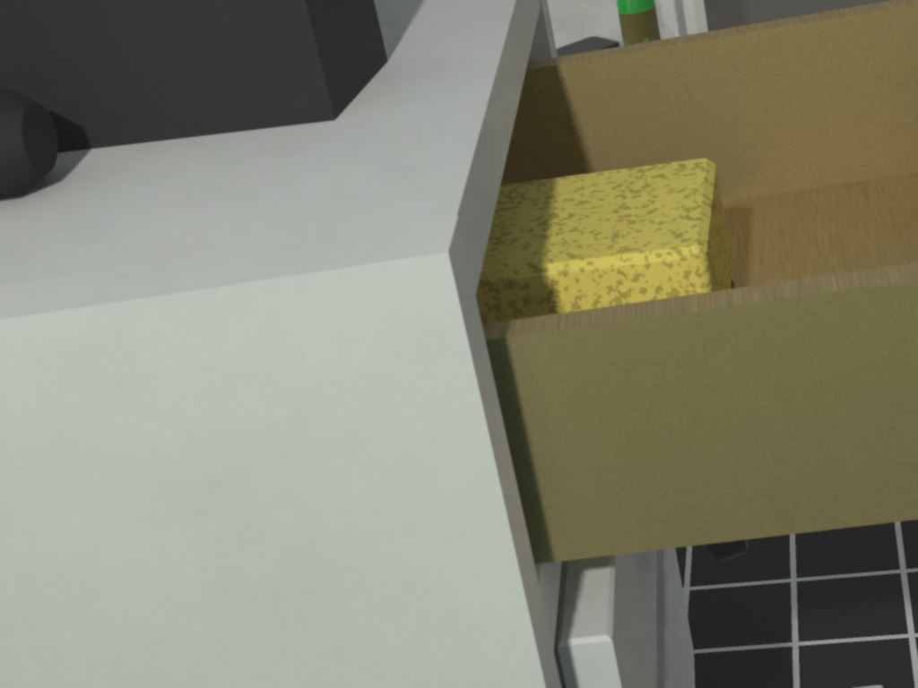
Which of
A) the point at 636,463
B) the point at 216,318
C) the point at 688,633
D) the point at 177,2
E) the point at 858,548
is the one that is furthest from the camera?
the point at 858,548

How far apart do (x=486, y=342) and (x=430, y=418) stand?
0.096 feet

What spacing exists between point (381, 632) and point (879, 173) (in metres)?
0.245

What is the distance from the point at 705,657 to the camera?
2.566 feet

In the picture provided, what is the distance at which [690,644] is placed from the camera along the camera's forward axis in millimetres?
603

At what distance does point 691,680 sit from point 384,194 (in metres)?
0.291

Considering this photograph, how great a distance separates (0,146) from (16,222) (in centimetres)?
1.8

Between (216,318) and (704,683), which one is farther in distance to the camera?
(704,683)

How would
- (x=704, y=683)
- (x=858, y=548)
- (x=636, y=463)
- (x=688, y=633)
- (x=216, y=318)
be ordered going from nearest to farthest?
(x=216, y=318) < (x=636, y=463) < (x=688, y=633) < (x=704, y=683) < (x=858, y=548)

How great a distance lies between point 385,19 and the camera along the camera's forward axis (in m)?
0.478

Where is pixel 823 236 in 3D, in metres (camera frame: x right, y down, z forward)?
(0.102, -0.030, 0.490)

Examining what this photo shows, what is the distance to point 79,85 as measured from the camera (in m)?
0.414

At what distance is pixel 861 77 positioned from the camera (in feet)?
1.661

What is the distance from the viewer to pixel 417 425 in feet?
1.078

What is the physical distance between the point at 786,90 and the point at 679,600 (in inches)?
6.95

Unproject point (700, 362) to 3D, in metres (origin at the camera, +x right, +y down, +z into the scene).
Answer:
(0.048, 0.004, 0.348)

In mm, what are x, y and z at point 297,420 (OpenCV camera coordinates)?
(-31, 15, 331)

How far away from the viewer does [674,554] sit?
58.8cm

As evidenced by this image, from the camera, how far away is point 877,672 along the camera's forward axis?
2.456ft

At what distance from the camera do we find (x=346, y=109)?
407 millimetres

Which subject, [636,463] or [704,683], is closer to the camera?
[636,463]

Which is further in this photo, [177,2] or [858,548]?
[858,548]

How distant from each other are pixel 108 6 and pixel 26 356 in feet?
0.354
